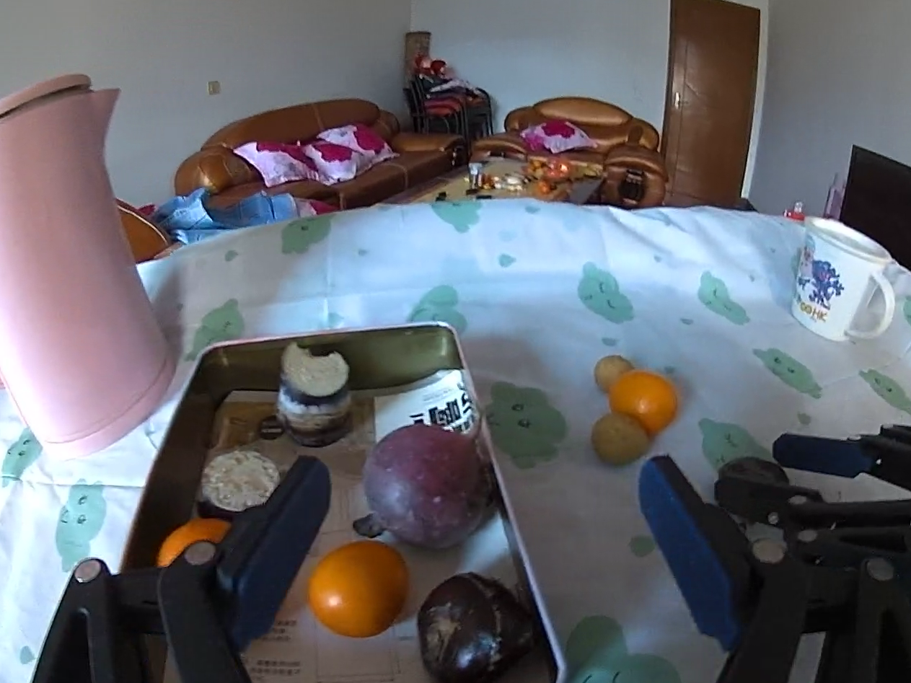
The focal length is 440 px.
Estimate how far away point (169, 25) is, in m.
1.535
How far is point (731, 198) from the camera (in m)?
3.704
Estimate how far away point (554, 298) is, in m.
0.361
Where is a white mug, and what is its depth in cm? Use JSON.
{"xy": [841, 262], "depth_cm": 28.8}
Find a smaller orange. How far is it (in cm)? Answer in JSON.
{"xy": [640, 395], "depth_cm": 22.4}
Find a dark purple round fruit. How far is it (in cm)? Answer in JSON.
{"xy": [424, 476], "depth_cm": 15.4}
